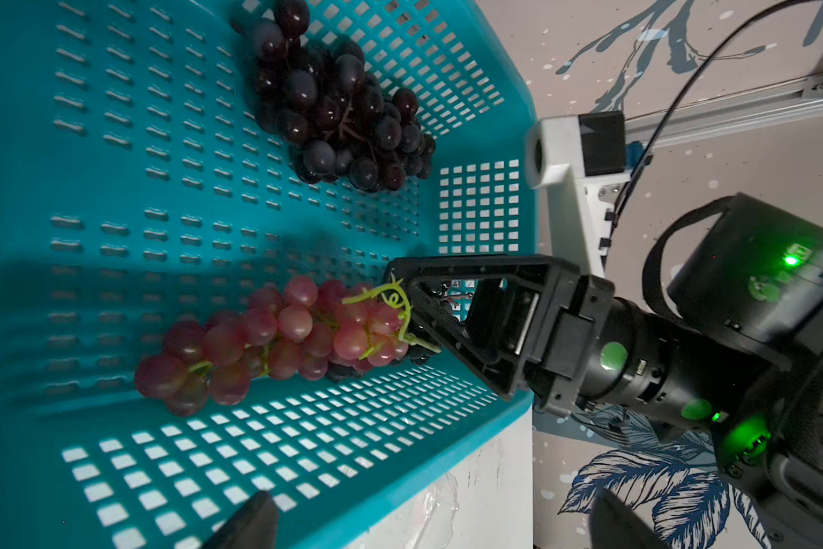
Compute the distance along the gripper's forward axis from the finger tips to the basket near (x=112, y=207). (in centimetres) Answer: 9.6
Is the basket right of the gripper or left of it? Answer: left
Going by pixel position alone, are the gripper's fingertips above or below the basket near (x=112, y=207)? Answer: below
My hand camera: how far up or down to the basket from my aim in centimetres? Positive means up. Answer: 5.0
